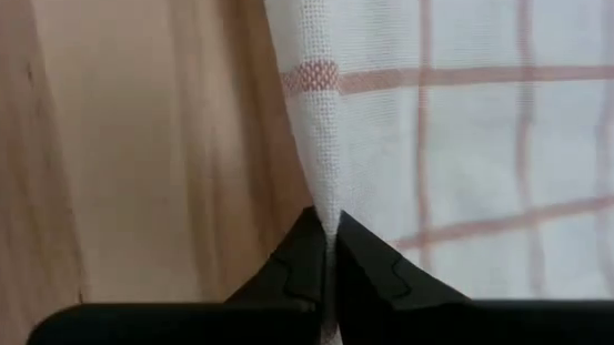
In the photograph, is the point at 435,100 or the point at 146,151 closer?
the point at 146,151

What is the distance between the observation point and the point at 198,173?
0.118 meters

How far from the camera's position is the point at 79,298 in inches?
4.32

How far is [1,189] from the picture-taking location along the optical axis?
0.325 feet

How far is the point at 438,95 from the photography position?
0.148 metres

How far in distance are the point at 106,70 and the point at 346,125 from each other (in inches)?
3.18

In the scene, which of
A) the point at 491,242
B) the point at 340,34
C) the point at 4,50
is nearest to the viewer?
the point at 4,50

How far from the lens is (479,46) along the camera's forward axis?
152 millimetres

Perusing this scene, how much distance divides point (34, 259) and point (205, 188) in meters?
0.054

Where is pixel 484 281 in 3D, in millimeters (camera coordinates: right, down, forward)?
(80, 49, 166)

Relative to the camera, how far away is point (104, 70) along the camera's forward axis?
0.343 ft

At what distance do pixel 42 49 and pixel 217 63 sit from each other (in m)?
0.049

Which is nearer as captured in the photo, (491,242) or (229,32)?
(229,32)

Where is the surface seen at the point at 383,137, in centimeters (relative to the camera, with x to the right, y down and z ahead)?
(2.9, -1.4, 13.9)

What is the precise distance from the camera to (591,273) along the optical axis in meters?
0.190

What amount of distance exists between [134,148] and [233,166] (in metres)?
0.032

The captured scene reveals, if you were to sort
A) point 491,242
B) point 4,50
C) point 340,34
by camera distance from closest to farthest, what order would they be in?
point 4,50 < point 340,34 < point 491,242

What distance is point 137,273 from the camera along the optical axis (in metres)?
0.116

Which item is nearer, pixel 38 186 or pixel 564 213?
pixel 38 186

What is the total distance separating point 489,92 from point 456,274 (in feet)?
0.262

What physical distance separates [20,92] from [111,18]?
3.3 centimetres

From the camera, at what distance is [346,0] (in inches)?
5.02

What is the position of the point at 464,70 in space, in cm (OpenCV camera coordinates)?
(6.5, -4.2, 15.1)
